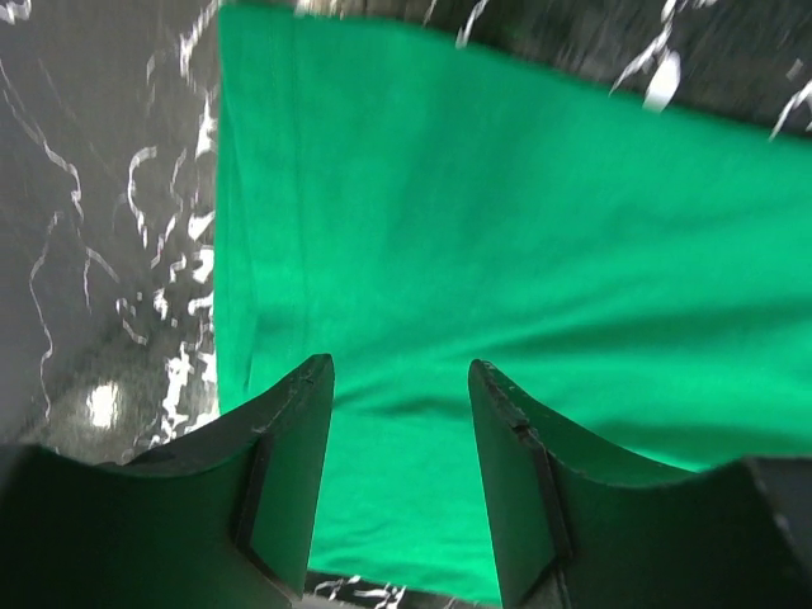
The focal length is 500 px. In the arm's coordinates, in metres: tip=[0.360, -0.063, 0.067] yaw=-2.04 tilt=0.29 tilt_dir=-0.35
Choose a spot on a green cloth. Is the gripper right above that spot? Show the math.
Green cloth: pixel (435, 206)
Going straight down, the gripper lands at: (408, 287)
Gap right in the image ≈ 0.009 m
Gap up in the image ≈ 0.033 m
Image right, in the arm's axes = (cos(yaw), sin(yaw)) = (cos(-2.04), sin(-2.04)) = (-0.452, -0.892)
Image up, in the arm's axes = (-sin(yaw), cos(yaw)) = (0.892, -0.452)
Move = gap right × image right + gap up × image up = 0.009 × (-0.452, -0.892) + 0.033 × (0.892, -0.452) = (0.025, -0.023) m
Target = tip + move = (0.360, -0.063) + (0.025, -0.023) = (0.385, -0.086) m
Length of the move = √(0.025² + (-0.023)²) = 0.034 m
Lined up (within 0.02 m)? 0.034 ≥ 0.02, so no
